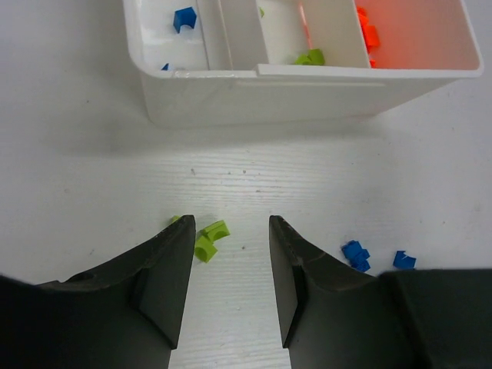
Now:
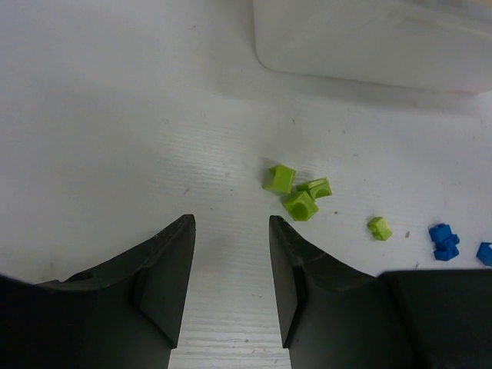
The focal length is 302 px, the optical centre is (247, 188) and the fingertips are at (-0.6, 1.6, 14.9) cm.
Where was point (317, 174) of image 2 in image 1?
[221, 214]
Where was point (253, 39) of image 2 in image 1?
[144, 105]
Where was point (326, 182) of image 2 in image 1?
[223, 224]
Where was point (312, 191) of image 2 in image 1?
[209, 235]
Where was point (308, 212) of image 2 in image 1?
[208, 254]
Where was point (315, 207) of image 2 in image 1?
[214, 248]
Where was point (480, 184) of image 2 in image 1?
[388, 197]
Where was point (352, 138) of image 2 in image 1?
[253, 176]
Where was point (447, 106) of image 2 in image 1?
[348, 129]
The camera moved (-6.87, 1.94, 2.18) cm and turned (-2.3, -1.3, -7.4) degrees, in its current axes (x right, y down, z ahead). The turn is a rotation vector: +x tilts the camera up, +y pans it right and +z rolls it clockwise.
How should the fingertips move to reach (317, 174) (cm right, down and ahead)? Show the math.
Match in image 1: (221, 214)
Lens distortion: small
Corrected for the turn = (221, 214) rotated by (2.3, 1.3, 7.4) degrees = (226, 199)
Shift in x = 226 - 317 = -91 px
Pixels from centre = 226 - 247 = -21 px
Depth = (focal length * move right - pixels from centre * move ahead) / shift = (302 * (-6.87) - (-21) * 2.18) / (-91) = (-2074.74 - (-45.78)) / (-91) = -2028.96 / (-91) = 22.3 cm
Right of the camera = (x - centre x) * depth / focal length = (317 - 247) * 22.3 / 302 = 5.2 cm
Down from the camera = (y - centre y) * depth / focal length = (174 - 188) * 22.3 / 302 = -1.0 cm
From the fingertips = (right, down, depth) - fingertips = (5.2, -1.0, 22.3) - (-0.6, 1.6, 14.9) = (5.8, -2.6, 7.4) cm
Is that point where the fingertips would close? no
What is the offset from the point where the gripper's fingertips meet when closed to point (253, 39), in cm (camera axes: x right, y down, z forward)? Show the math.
Match in image 1: (144, 105)
Lens distortion: small
Corrected for the turn = (144, 105) rotated by (2.3, 1.3, 7.4) degrees = (163, 80)
Shift in x = 163 - 253 = -90 px
Pixels from centre = 163 - 247 = -84 px
Depth = (focal length * move right - pixels from centre * move ahead) / shift = (302 * (-6.87) - (-84) * 2.18) / (-90) = (-2074.74 - (-183.12)) / (-90) = -1891.62 / (-90) = 21.0 cm
Right of the camera = (x - centre x) * depth / focal length = (253 - 247) * 21.0 / 302 = 0.4 cm
Down from the camera = (y - centre y) * depth / focal length = (39 - 188) * 21.0 / 302 = -10.4 cm
From the fingertips = (right, down, depth) - fingertips = (0.4, -10.4, 21.0) - (-0.6, 1.6, 14.9) = (1.0, -12.0, 6.1) cm
Is that point where the fingertips would close? no
